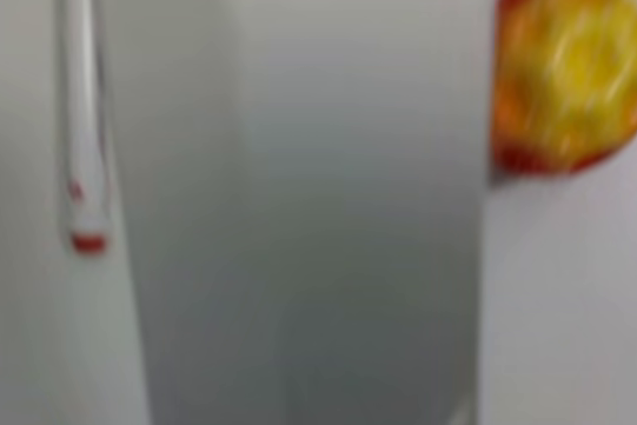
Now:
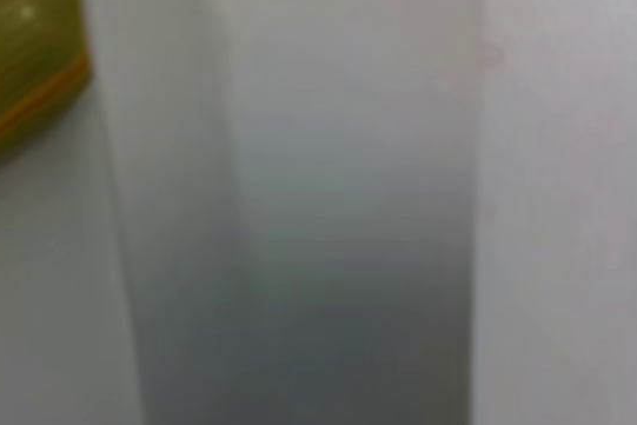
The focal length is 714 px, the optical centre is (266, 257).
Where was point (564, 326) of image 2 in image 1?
out of view
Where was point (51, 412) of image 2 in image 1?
out of view
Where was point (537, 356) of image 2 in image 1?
out of view
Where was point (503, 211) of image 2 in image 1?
out of view
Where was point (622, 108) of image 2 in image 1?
out of view
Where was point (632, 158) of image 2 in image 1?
out of view
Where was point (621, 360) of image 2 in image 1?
out of view
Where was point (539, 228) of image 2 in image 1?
out of view
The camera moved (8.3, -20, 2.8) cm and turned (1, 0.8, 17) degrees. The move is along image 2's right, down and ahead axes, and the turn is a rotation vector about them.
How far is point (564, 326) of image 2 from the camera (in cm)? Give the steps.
Same point in image 1: out of view, so can't triangulate
Estimated depth ≈ 24.4 cm
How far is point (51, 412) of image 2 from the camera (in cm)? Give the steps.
Same point in image 1: out of view, so can't triangulate
Estimated depth ≈ 25.4 cm
